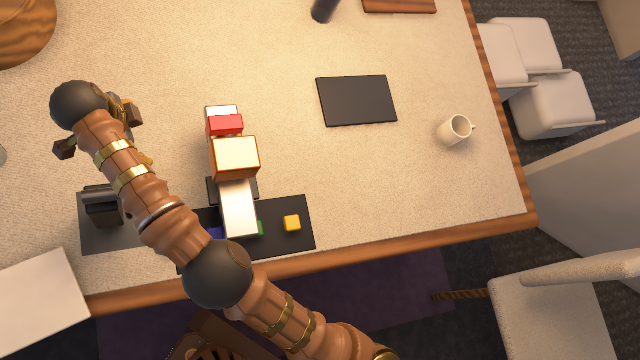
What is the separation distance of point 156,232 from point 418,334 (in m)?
1.730

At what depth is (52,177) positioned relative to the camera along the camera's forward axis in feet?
3.494

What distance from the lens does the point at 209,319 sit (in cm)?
166.7

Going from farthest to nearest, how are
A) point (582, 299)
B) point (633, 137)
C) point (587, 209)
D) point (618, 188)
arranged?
point (587, 209)
point (618, 188)
point (582, 299)
point (633, 137)

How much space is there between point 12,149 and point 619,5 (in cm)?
347.7

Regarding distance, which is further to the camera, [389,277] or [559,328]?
[389,277]

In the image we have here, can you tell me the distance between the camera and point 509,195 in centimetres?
147.0

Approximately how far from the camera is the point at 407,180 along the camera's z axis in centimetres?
136.5

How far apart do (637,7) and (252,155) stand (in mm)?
3052

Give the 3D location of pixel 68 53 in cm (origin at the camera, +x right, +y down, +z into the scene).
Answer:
(-63.5, -31.9, 115.5)

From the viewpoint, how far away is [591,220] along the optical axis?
7.105 feet

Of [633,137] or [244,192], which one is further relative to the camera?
[633,137]

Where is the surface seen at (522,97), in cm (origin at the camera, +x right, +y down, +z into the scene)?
(109.9, -44.8, 248.3)

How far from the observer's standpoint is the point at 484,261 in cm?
226.2

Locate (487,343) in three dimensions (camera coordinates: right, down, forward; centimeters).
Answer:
(78.4, 76.5, 214.2)

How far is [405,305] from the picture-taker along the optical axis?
6.761 feet

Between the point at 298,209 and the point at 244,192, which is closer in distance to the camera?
the point at 244,192

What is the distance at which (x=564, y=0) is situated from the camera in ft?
9.959

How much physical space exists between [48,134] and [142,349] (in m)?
0.947

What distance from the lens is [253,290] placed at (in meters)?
0.611

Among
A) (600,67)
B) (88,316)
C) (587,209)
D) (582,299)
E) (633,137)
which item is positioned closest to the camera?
(88,316)

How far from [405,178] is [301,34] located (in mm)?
538

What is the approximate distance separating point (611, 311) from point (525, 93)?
1.250m
